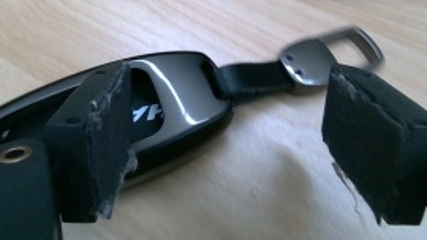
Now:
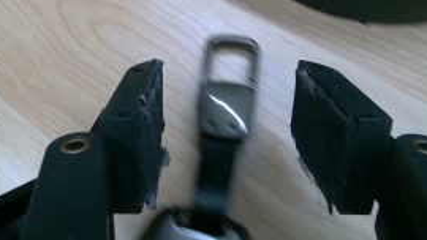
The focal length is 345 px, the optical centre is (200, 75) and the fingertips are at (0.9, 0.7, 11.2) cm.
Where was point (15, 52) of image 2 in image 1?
out of view
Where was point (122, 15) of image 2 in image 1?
out of view
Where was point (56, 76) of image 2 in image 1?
[40, 28]
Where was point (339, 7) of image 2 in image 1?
out of view
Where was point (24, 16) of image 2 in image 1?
out of view
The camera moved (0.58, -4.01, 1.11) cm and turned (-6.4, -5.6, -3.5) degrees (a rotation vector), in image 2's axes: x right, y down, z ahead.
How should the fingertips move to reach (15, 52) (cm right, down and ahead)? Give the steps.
In image 1: out of view, so can't triangulate
Depth: about 14.0 cm
Right of the camera = (x - centre x) * depth / focal length = (15 - 200) * 14.0 / 345 = -7.5 cm
Down from the camera = (y - centre y) * depth / focal length = (52 - 75) * 14.0 / 345 = -0.9 cm
From the fingertips = (right, down, depth) - fingertips = (-7.5, -0.9, 14.0) - (0.9, 0.7, 11.2) = (-8.4, -1.6, 2.8) cm
Is that point where the fingertips would close? no
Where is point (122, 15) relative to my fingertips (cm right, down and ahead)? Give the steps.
In image 1: out of view, so can't triangulate
Depth: about 14.7 cm
Right of the camera = (x - centre x) * depth / focal length = (122 - 200) * 14.7 / 345 = -3.3 cm
Down from the camera = (y - centre y) * depth / focal length = (15 - 75) * 14.7 / 345 = -2.6 cm
From the fingertips = (right, down, depth) - fingertips = (-3.3, -2.6, 14.7) - (0.9, 0.7, 11.2) = (-4.2, -3.3, 3.5) cm
Is that point where the fingertips would close? no
